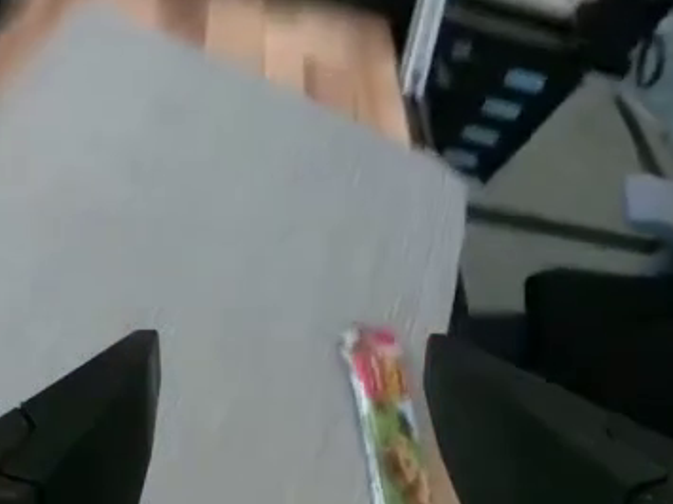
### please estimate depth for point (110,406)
Roughly 74 mm from the viewpoint.

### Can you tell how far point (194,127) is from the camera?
463 mm or so.

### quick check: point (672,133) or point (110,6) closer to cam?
Should be point (110,6).

